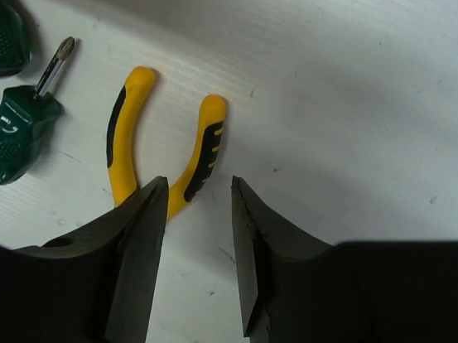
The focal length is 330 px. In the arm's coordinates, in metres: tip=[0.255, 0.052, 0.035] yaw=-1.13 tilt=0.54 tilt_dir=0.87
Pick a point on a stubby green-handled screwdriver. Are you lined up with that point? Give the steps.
Stubby green-handled screwdriver: pixel (5, 146)
Spot straight below the gripper: (207, 171)
Gap right in the image ≈ -0.108 m
Gap up in the image ≈ 0.007 m
Image right, in the arm's axes = (cos(yaw), sin(yaw)) = (cos(-1.13), sin(-1.13)) = (0.427, -0.904)
Image up, in the arm's axes = (-sin(yaw), cos(yaw)) = (0.904, 0.427)
Move = gap right × image right + gap up × image up = -0.108 × (0.427, -0.904) + 0.007 × (0.904, 0.427) = (-0.040, 0.101) m
New position = tip + move = (0.255, 0.052) + (-0.040, 0.101) = (0.215, 0.153) m
Distance to move = √((-0.040)² + 0.101²) = 0.109 m
Lined up (within 0.02 m)? 0.109 ≥ 0.02, so no
